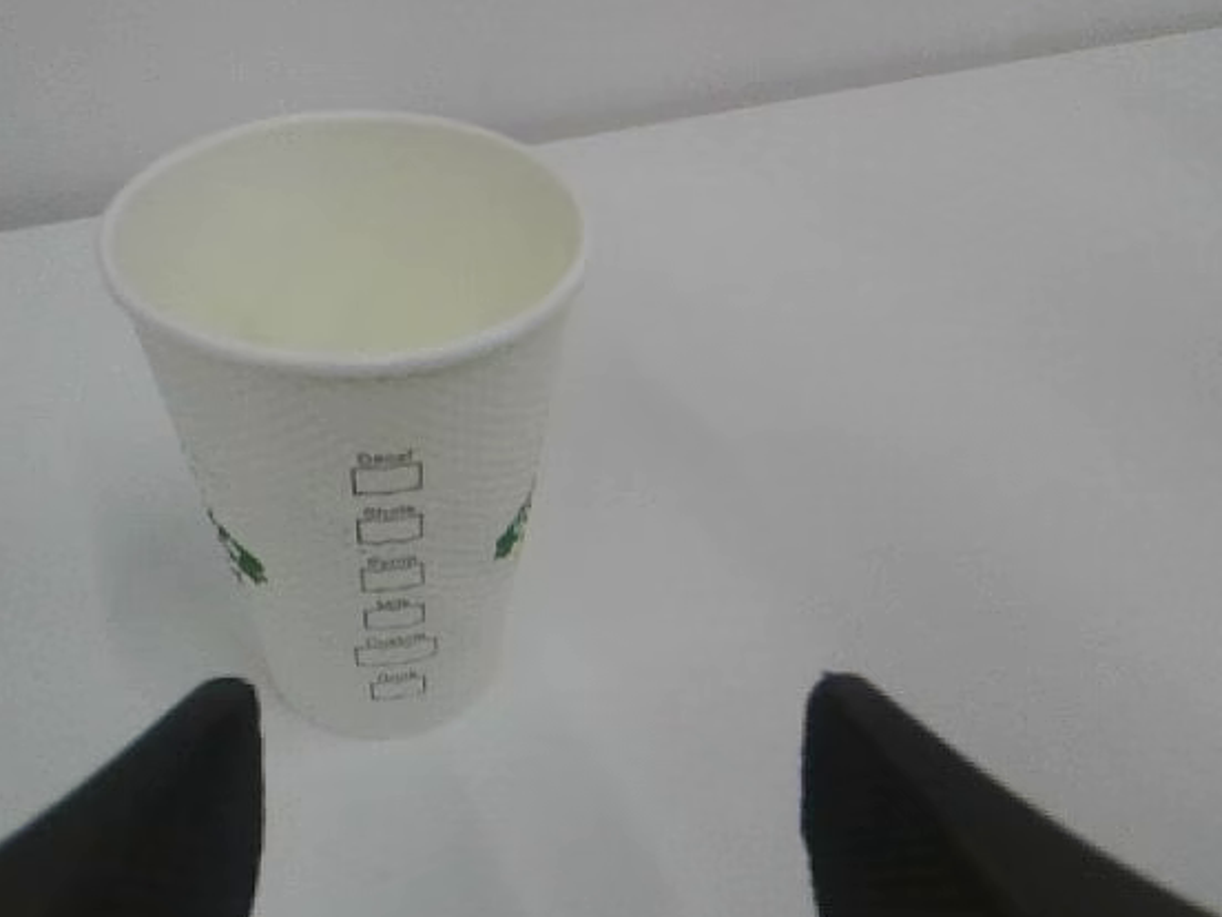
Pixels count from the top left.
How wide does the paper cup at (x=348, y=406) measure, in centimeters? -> 7.4 cm
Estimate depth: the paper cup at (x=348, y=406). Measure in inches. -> 6.7 in
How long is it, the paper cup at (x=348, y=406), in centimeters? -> 11.9 cm
